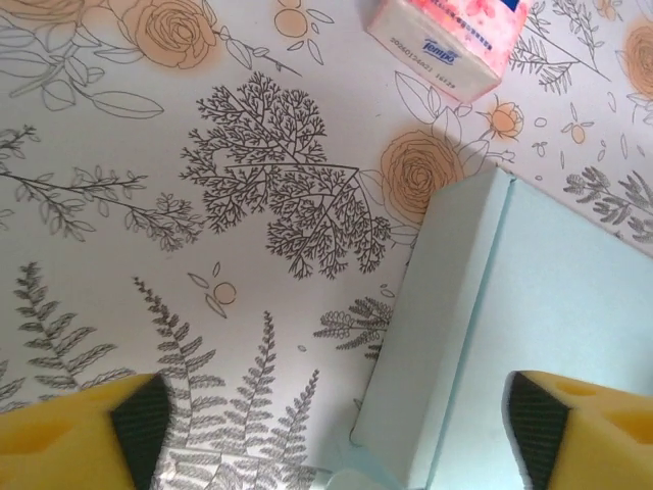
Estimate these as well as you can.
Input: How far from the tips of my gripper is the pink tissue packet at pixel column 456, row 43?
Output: 12.5 cm.
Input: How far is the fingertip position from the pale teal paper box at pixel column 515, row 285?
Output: 7.1 cm.
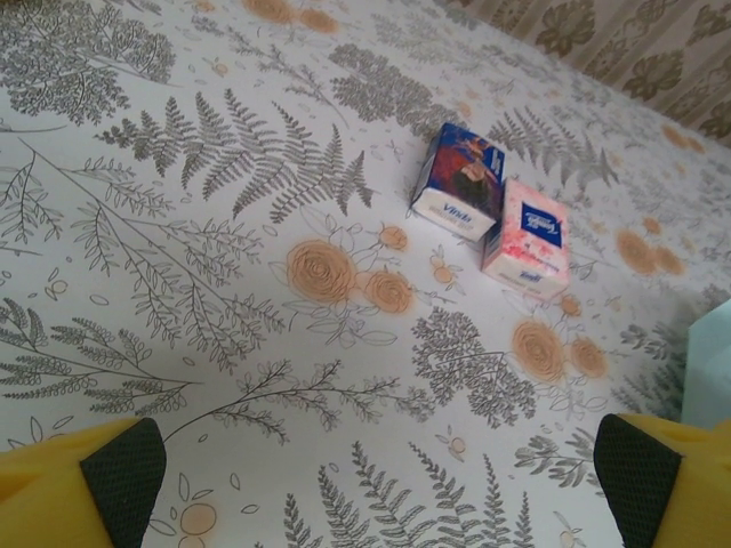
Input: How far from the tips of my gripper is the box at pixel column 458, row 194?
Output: 21.3 cm.
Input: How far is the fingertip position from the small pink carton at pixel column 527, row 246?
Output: 22.0 cm.
